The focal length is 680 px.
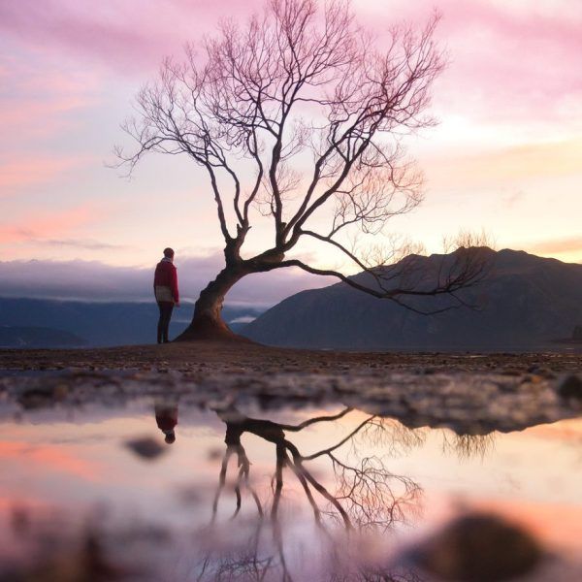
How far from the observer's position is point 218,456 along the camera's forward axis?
10.0 feet

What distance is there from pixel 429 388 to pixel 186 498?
14.8 ft

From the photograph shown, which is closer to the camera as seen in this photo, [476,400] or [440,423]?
[440,423]

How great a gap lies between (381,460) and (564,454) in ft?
2.92

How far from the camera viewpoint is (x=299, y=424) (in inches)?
162

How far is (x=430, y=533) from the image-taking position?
1872mm

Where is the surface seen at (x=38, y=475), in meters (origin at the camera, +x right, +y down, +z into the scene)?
(-0.98, 0.72, 2.64)

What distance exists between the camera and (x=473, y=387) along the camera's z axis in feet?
21.5

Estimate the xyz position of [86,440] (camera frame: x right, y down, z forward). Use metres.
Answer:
(-1.05, 0.77, 3.49)

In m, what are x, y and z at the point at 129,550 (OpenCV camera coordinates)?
(-0.41, 0.65, 1.71)

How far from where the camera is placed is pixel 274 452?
3170mm

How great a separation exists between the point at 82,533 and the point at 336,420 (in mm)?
2624

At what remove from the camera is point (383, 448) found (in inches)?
127

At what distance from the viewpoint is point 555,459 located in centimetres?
302

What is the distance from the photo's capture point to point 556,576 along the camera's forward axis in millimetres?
1549

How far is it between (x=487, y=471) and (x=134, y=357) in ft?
39.3

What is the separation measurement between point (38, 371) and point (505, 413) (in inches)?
277

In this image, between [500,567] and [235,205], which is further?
[235,205]

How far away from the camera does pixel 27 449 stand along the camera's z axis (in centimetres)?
324

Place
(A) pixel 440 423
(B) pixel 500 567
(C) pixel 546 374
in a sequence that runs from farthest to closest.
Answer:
(C) pixel 546 374, (A) pixel 440 423, (B) pixel 500 567

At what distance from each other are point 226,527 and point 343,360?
1319 cm

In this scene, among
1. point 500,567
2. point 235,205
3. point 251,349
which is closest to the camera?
point 500,567
